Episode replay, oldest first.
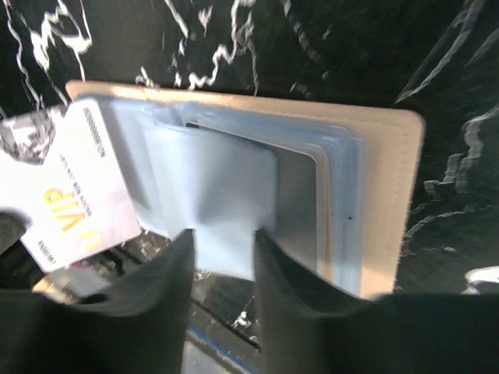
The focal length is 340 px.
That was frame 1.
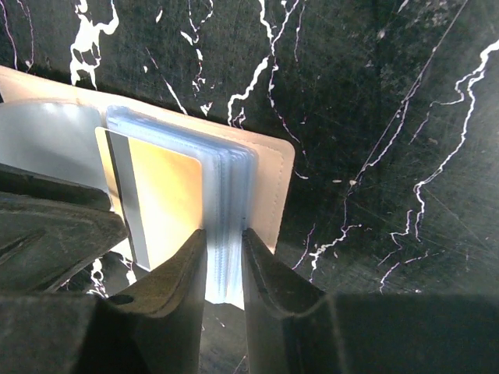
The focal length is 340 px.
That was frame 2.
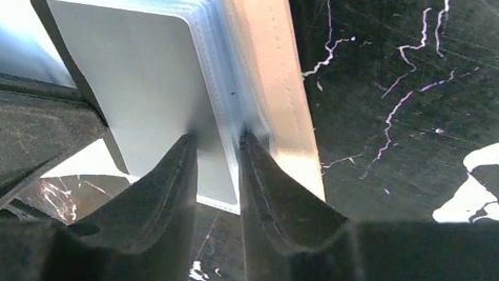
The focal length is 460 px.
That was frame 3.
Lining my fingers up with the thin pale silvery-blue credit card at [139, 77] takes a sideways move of 2.3 cm to the left.
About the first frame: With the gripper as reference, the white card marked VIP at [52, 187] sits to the left.
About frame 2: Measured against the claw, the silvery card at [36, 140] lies left.
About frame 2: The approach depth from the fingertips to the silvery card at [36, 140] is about 3.5 cm.
